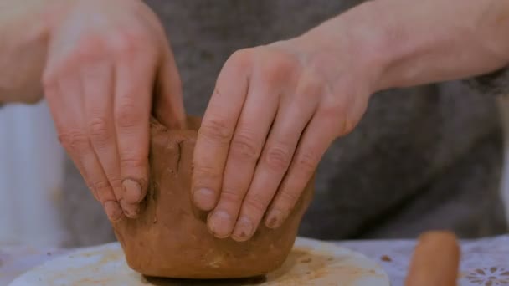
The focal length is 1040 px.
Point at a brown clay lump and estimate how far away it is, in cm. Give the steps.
Location: (187, 227)
Endpoints: (146, 195), (272, 270)
Size in the image = sqrt((272 - 146)^2 + (270 - 195)^2) = 147 px
Real size: about 9.8 cm
Depth = focal length * real size / size in the image = 1040 * 9.8 / 147 = 69.3 cm
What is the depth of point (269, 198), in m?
0.70
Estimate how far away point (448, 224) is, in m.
1.00
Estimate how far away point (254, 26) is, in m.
0.99
